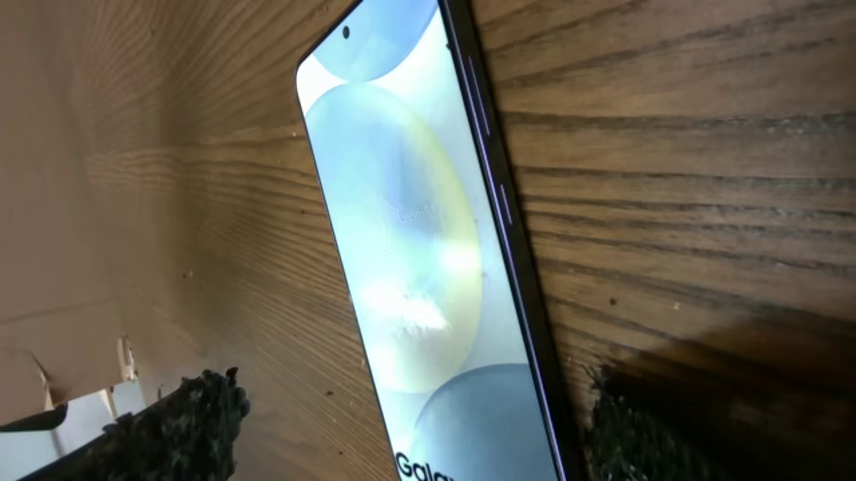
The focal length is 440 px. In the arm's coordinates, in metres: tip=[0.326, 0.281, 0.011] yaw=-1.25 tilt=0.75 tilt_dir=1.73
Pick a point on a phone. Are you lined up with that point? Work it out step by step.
Phone: at (391, 79)
Spot straight below the gripper: (490, 350)
Offset right in the image: about -0.037 m
Offset up in the image: about 0.067 m
Image right, in the arm's axes = (cos(yaw), sin(yaw)) = (cos(-1.25), sin(-1.25)) = (0.315, -0.949)
Image up, in the arm's axes = (-sin(yaw), cos(yaw)) = (0.949, 0.315)
Move = offset right * image right + offset up * image up = -0.037 * (0.315, -0.949) + 0.067 * (0.949, 0.315) = (0.052, 0.056) m
Target = tip + move = (0.326, 0.281) + (0.052, 0.056) = (0.378, 0.337) m
Length of the move = sqrt(0.052^2 + 0.056^2) = 0.076 m
Lined up (within 0.02 m)? 0.076 >= 0.02, so no
